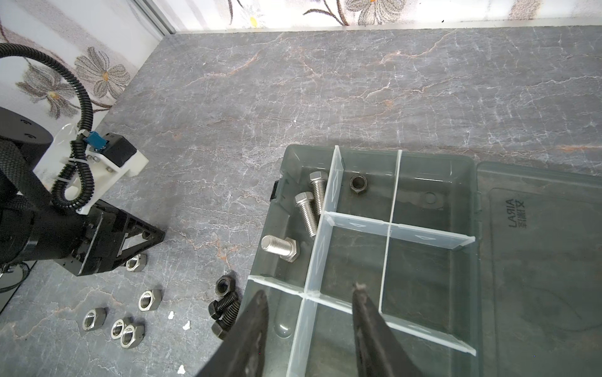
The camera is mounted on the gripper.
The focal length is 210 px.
Question: what sideways move puts the gripper in line with the grey organizer box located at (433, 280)? Answer in a sentence.
Answer: Measured left/right from the fingertips, the grey organizer box sits 12.5 centimeters to the right.

Question: Determine how far the end effector tips are from the black nut located at (358, 183). Answer in a sentence.
Answer: The gap between the jaw tips and the black nut located at (358, 183) is about 18.5 centimeters.

Question: Along the gripper's forward direction, how far do the fingertips have left to the grey organizer box? Answer in a sentence.
Answer: The fingertips would come level with the grey organizer box after a forward move of 8.5 centimeters.

Question: TCP to the silver nut located at (132, 335), side/vertical/depth components? Answer in a sentence.
Answer: Reaching the silver nut located at (132, 335) means the fingers travel 22.5 centimeters to the left, 19.9 centimeters down and 9.9 centimeters forward.

Question: Please report the distance between the fingertips and the lid located at (540, 224). Answer in a sentence.
Answer: The lid located at (540, 224) is located 24.6 centimeters from the end effector's fingertips.

